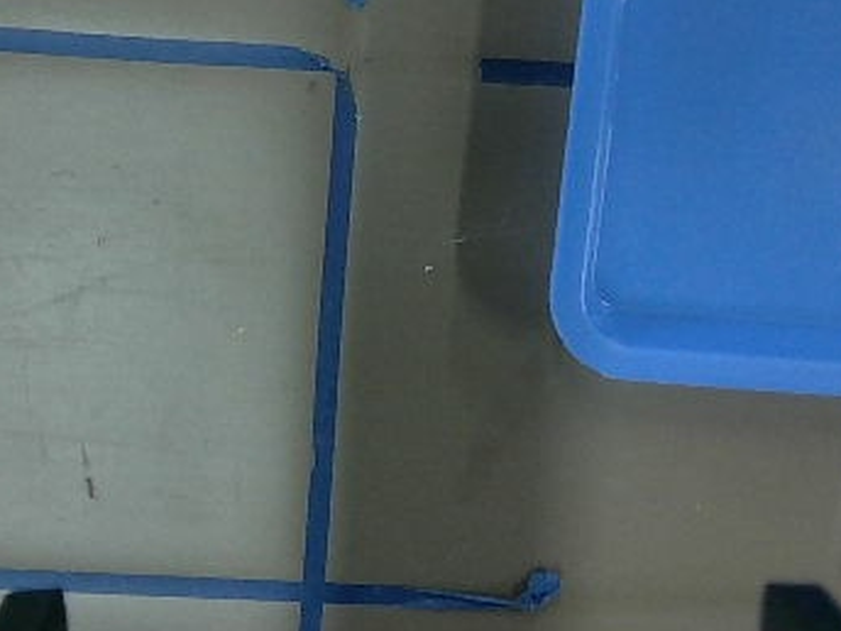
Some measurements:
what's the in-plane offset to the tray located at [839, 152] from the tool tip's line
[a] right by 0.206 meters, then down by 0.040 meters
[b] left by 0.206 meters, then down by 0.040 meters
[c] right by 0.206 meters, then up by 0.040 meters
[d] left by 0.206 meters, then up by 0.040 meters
[c]

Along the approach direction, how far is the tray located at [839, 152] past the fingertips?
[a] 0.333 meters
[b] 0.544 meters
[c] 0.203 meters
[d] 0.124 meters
[a]

